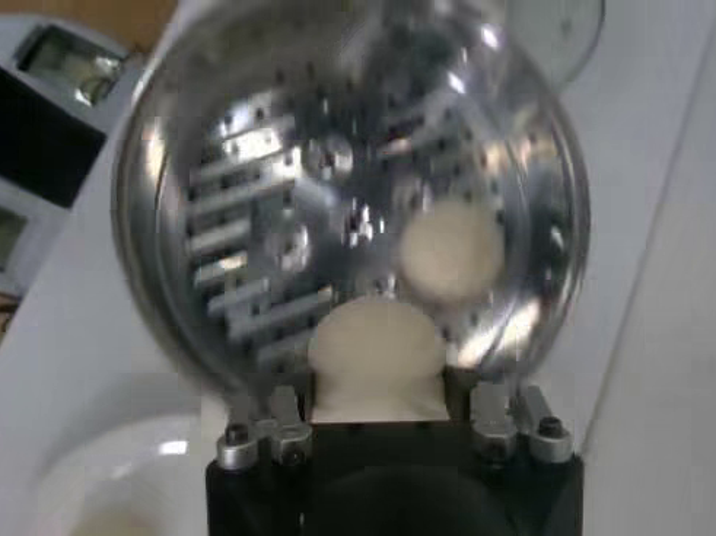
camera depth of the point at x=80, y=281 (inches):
18.8
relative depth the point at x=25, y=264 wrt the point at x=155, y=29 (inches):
-10.6
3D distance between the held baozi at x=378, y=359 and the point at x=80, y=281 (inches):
14.9
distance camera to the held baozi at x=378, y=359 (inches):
9.0
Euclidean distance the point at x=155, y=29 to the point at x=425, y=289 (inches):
47.9
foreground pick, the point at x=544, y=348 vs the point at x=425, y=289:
point at x=544, y=348
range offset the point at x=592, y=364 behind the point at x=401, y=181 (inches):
6.5
